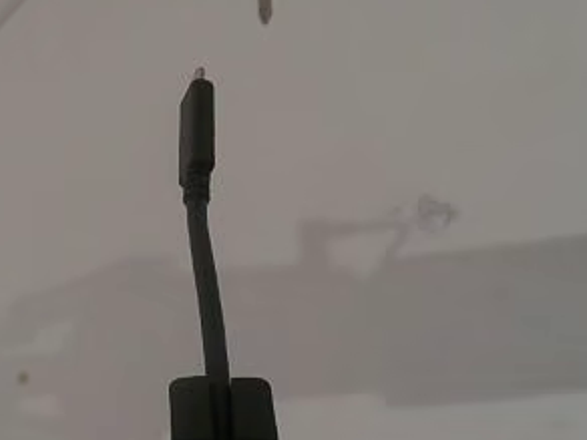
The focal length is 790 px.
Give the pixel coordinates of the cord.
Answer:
(204, 246)

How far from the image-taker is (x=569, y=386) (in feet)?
0.950

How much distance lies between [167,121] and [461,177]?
15.5 cm

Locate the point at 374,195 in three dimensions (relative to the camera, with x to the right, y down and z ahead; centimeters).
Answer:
(3.5, -1.0, 36.1)

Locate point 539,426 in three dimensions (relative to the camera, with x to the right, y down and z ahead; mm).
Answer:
(85, 73, 282)

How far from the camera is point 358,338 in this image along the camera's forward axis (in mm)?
317

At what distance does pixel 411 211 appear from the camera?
0.352 metres

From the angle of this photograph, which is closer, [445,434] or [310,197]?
[445,434]

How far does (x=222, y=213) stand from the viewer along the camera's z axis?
37.2cm

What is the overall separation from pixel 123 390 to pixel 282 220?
10.5 cm

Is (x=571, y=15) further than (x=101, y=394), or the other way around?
(x=571, y=15)

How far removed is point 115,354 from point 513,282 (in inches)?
6.53

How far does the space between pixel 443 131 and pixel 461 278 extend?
81 millimetres

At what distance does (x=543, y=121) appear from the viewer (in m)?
0.370

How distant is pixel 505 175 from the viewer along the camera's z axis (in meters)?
0.354

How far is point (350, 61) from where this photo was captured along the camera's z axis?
16.61 inches

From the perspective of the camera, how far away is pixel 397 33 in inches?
16.88
